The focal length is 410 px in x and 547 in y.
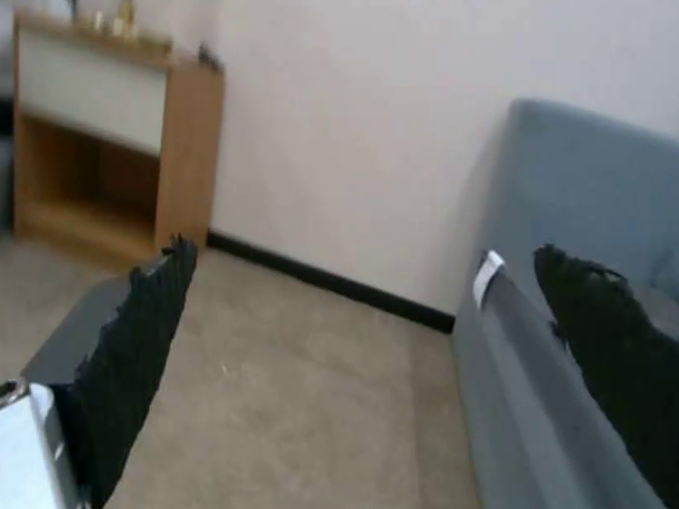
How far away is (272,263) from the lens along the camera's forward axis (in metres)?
1.31

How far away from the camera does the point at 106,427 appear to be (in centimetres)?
7.7

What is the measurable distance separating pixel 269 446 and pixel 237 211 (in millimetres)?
702

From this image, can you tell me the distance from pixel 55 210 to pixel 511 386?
1.17 metres

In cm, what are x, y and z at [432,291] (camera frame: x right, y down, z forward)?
(29.1, 8.6, 127.9)

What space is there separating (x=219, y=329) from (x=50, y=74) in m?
0.60

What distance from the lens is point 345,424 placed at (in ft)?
2.75

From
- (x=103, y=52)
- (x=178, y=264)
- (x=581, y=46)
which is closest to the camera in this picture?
(x=178, y=264)

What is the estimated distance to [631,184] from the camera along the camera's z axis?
0.99 metres

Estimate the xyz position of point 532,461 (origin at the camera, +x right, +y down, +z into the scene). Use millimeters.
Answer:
(267, 215, 565)

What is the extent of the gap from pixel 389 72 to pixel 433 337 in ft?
2.00

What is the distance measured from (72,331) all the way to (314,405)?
810 mm

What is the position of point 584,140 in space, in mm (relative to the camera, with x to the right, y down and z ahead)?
(602, -211, 1006)

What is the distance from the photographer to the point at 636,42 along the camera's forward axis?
108.0cm

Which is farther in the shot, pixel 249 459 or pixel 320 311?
pixel 320 311

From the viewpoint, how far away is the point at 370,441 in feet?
2.69

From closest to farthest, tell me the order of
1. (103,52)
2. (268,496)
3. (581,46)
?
(268,496), (103,52), (581,46)

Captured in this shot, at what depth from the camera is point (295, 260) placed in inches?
51.41

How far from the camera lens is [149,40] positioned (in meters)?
1.00

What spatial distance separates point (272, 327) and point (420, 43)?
72.0 centimetres

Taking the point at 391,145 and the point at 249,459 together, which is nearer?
the point at 249,459

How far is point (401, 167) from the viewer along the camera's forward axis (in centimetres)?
121.6
